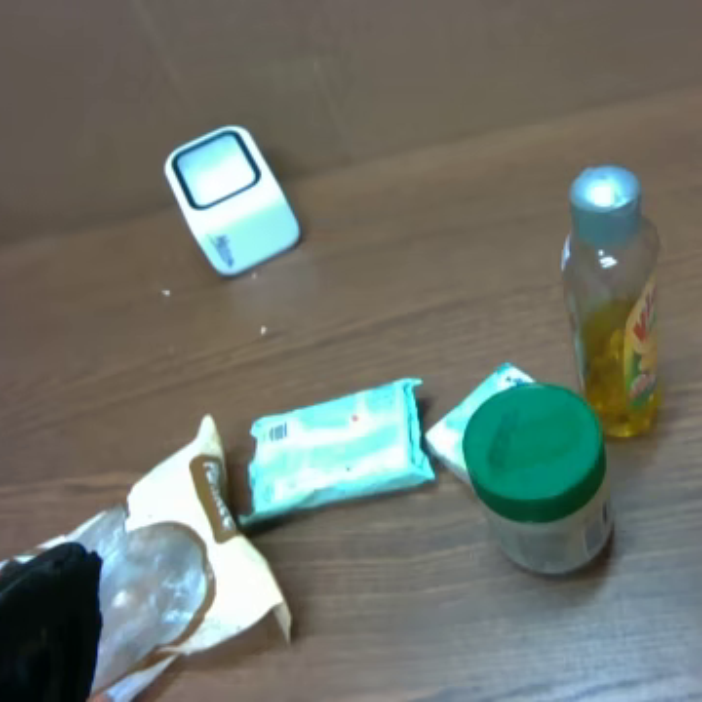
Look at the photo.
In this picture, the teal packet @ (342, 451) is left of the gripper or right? left
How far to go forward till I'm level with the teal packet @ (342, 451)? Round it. 26 cm
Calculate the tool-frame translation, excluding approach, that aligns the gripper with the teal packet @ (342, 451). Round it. left 6 cm, down 15 cm
